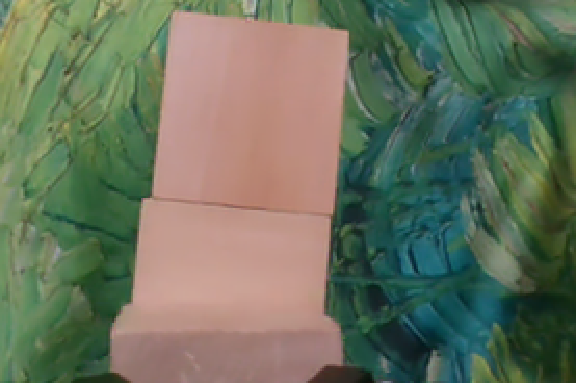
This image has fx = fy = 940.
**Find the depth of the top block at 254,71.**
Close to 11.8 inches.

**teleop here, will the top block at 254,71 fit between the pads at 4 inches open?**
yes

